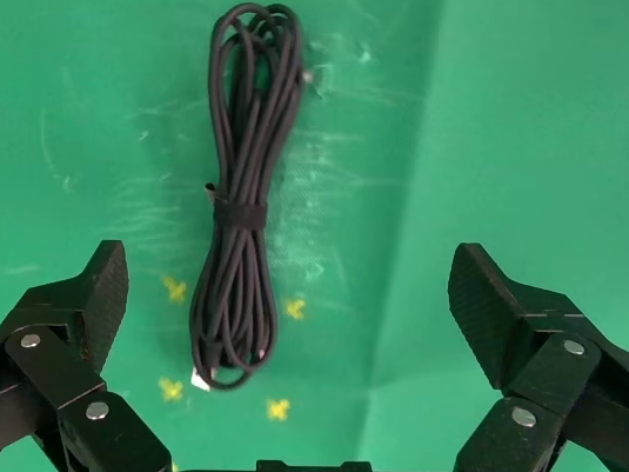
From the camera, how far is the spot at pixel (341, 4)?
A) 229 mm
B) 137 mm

A

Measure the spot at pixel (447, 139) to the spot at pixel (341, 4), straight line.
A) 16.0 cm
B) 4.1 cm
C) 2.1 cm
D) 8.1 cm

D

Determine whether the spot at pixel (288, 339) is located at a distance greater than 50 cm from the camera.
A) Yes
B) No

B

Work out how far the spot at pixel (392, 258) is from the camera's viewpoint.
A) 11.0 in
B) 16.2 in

A

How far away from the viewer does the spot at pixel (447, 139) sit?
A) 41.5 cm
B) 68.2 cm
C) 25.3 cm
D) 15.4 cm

C

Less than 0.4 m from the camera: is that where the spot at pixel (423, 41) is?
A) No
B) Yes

B

